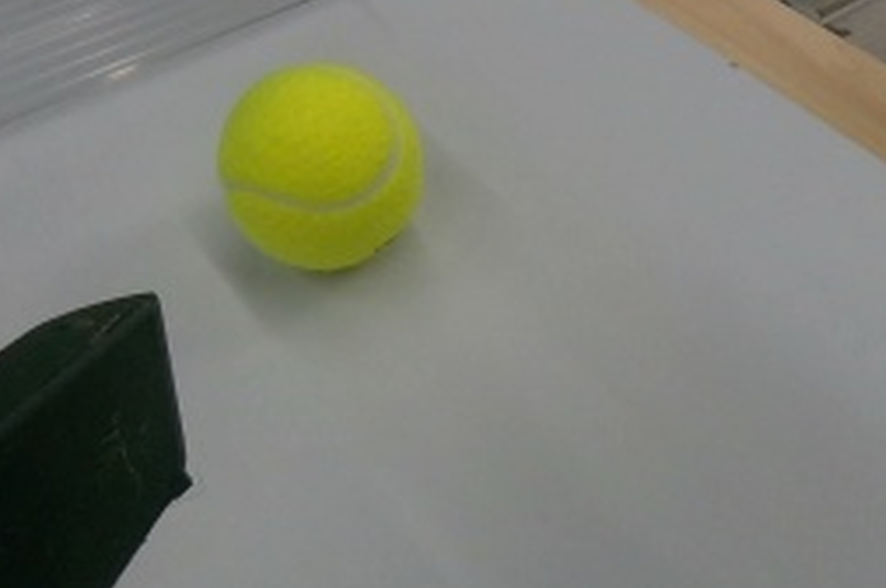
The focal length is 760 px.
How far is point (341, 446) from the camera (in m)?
0.235
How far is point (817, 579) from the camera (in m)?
0.223
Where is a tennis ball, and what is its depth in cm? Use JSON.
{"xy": [323, 148], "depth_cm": 22.7}
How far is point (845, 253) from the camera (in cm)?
30.1
